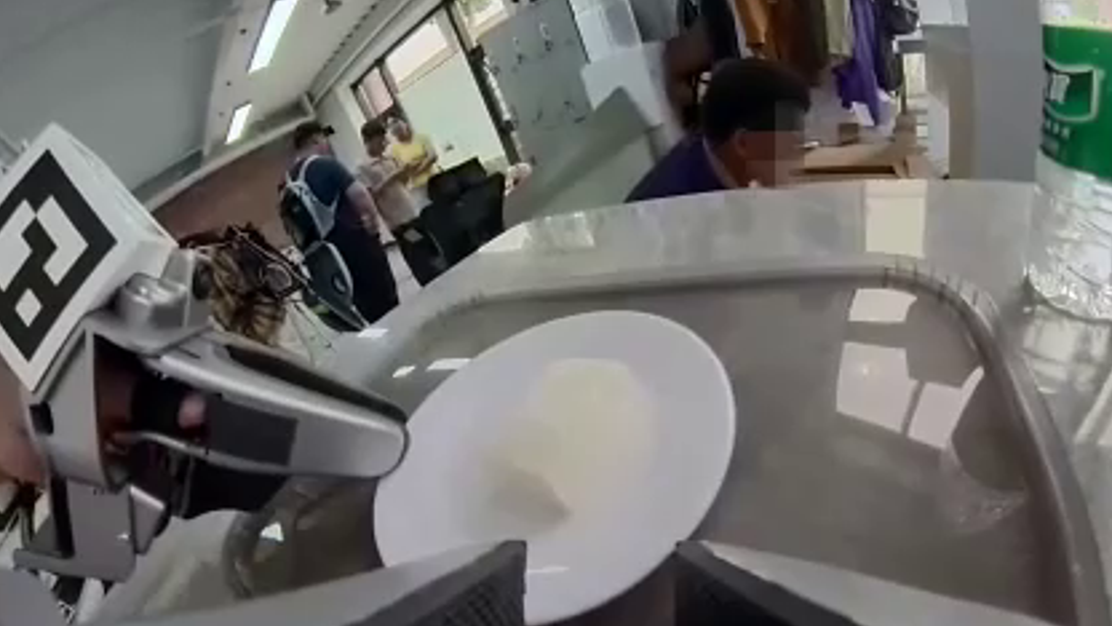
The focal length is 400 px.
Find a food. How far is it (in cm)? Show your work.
Pixel: (576, 437)
Endpoints: (494, 517), (634, 377)
Size in the image = √((634 − 494)² + (517 − 377)²) = 198 px
Physical size ≈ 8.4 cm
Depth = focal length × physical size / size in the image = 400 × 8.4 / 198 = 17.0 cm
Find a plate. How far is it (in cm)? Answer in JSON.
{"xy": [434, 504], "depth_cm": 15.9}
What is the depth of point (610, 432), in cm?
16.6
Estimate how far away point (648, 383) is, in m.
0.171
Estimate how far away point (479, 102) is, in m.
3.692
